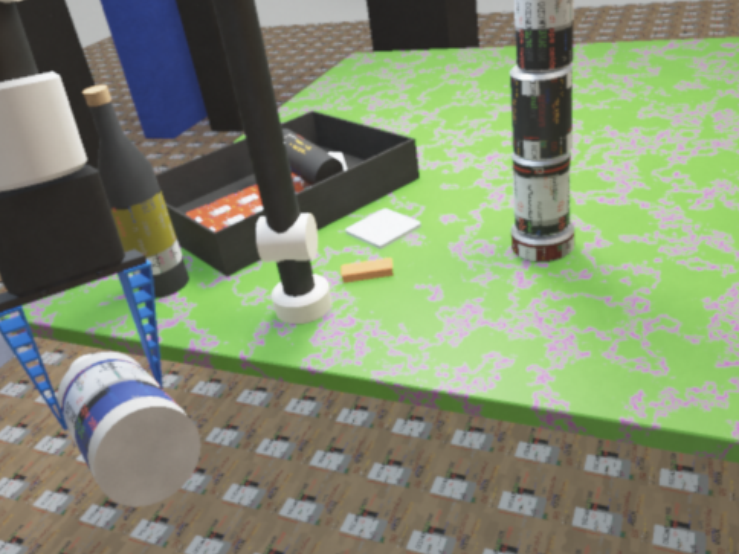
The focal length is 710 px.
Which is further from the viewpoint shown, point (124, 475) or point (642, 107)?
point (642, 107)

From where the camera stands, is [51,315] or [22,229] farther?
[51,315]

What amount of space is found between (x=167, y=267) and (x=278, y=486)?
0.80 m

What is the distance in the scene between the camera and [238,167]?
1.35 meters

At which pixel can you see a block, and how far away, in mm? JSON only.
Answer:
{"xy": [367, 270], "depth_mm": 988}

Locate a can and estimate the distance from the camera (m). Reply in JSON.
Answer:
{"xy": [544, 11], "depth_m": 0.801}

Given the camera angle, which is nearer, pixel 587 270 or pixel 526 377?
pixel 526 377

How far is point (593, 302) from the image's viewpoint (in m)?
0.88

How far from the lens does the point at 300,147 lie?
116.9 cm

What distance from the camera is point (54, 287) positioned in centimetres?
43.2

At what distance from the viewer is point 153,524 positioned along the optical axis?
159.7 centimetres

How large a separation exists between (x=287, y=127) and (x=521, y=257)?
24.27 inches

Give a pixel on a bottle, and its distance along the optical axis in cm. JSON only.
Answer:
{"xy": [127, 429], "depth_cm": 40.5}

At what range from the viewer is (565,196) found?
36.67 inches

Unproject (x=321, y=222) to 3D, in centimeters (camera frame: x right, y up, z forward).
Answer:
(-7.8, 8.8, 114.2)

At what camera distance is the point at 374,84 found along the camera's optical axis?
1759 mm

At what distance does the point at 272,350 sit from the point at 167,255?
24.3cm

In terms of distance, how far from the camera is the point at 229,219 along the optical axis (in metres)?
1.17

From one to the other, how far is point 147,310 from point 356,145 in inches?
36.43

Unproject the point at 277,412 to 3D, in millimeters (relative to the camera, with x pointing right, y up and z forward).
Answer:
(-243, -356, 1857)
